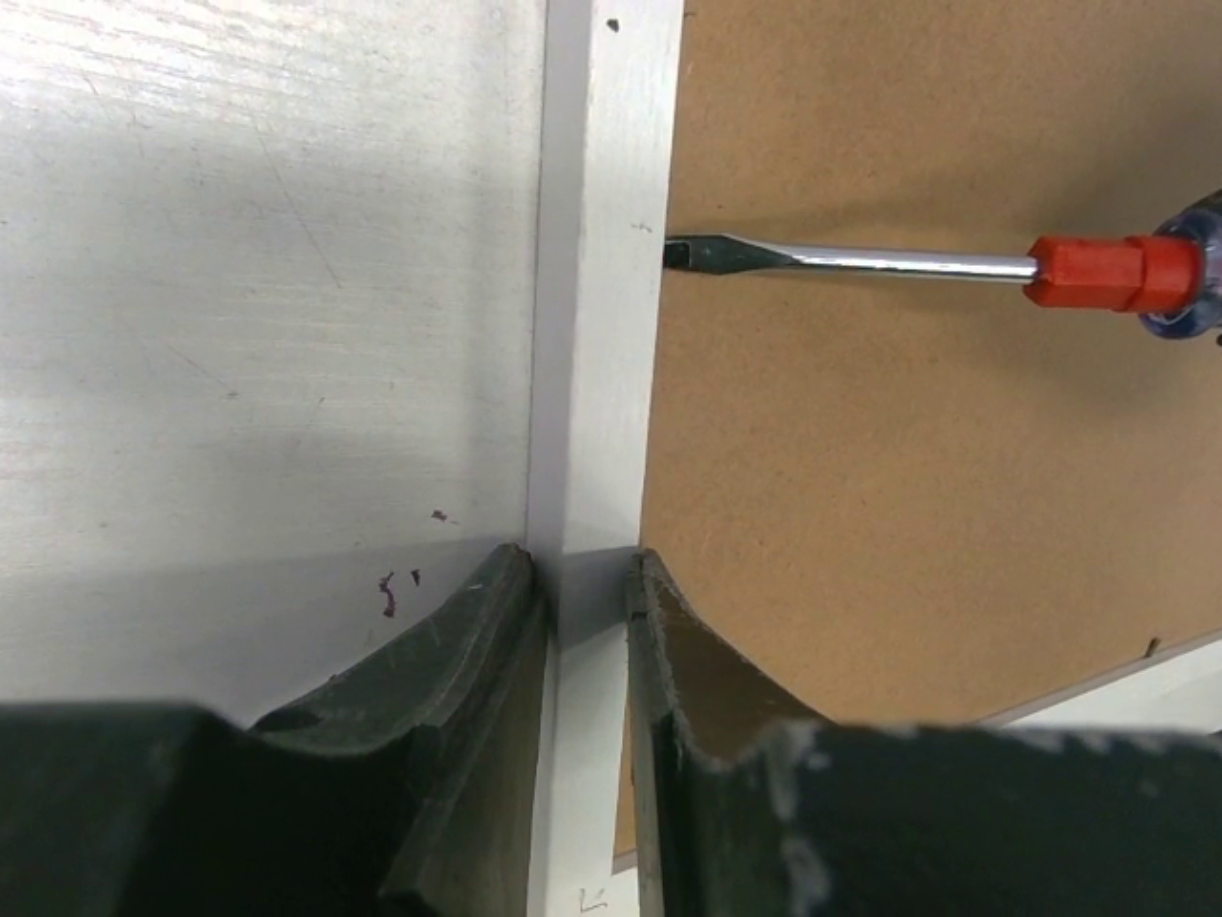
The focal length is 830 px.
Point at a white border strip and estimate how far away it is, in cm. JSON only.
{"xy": [621, 100], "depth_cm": 12.3}
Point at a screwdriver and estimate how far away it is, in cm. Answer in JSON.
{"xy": [1188, 276], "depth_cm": 13.2}
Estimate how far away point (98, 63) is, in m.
0.099
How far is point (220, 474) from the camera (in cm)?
12.1
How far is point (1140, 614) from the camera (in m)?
0.278
